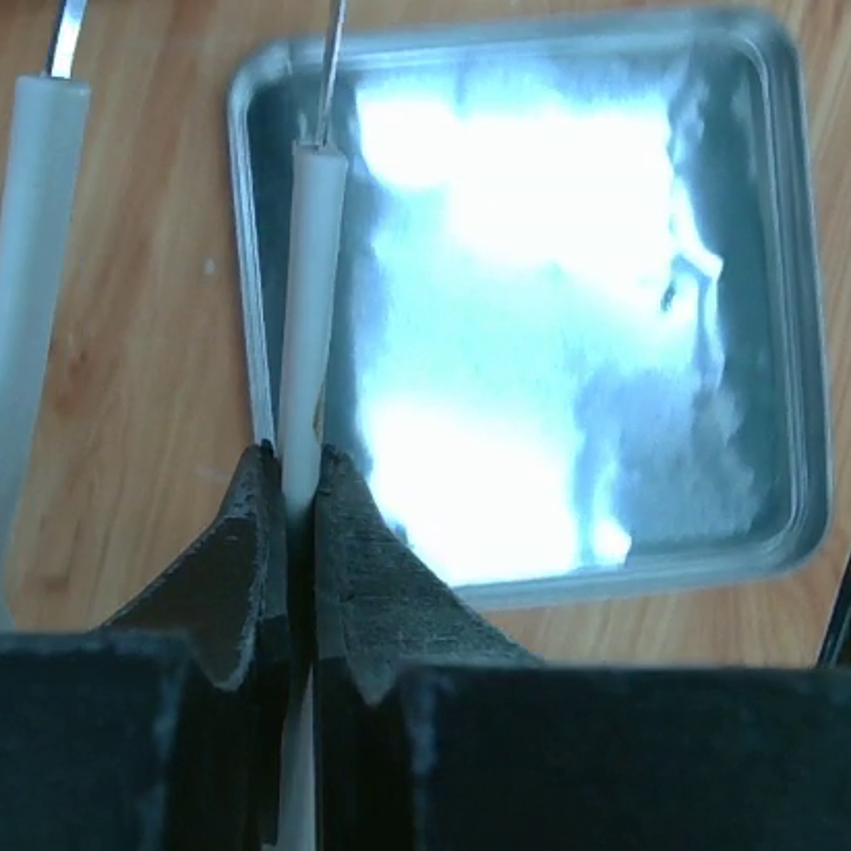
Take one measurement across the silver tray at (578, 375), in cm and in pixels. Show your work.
Actual size ≈ 19.1 cm
Opposite edges: (545, 20), (590, 594)
Size in pixels = sqrt((590 - 545)^2 + (594 - 20)^2) = 576 px
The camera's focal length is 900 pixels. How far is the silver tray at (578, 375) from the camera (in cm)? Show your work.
Depth = focal length * actual size / size in pixels = 900 * 19.1 / 576 = 29.8 cm
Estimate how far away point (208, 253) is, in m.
0.293
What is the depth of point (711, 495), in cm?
30.1
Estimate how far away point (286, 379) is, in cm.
11.5
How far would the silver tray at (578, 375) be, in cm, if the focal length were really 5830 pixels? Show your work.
Depth = focal length * actual size / size in pixels = 5830 * 19.1 / 576 = 193.3 cm
